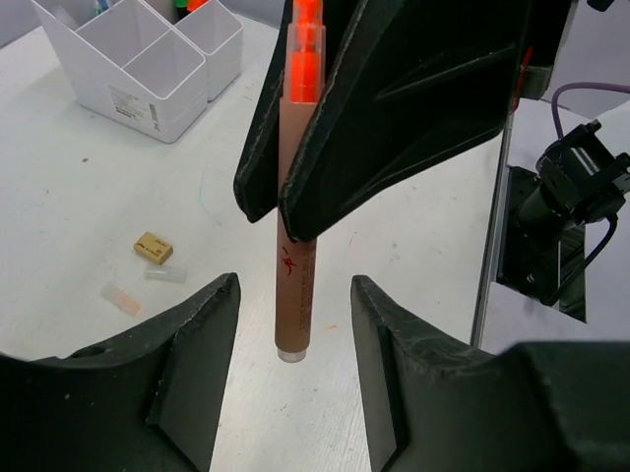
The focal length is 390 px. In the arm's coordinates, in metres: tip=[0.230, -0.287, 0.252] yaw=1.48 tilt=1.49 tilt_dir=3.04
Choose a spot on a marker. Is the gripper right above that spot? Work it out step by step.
Marker: pixel (305, 43)
Spot straight below the gripper: (293, 283)
Offset right in the picture ~ -0.007 m (as if seen from straight overhead; perspective puts the point's pixel right of the landing spot)
Offset up in the picture ~ 0.015 m
Picture right, in the arm's axes = (cos(yaw), sin(yaw)) = (cos(1.48), sin(1.48)) = (0.091, 0.996)
Picture up, in the arm's axes = (-sin(yaw), cos(yaw)) = (-0.996, 0.091)
Move = offset right * picture right + offset up * picture up = -0.007 * (0.091, 0.996) + 0.015 * (-0.996, 0.091) = (-0.016, -0.006) m
Goal = tip + move = (0.230, -0.287) + (-0.016, -0.006) = (0.214, -0.293) m
Length of the move = sqrt((-0.016)**2 + (-0.006)**2) = 0.017 m
Lined up (within 0.02 m)? 0.017 < 0.02, so yes
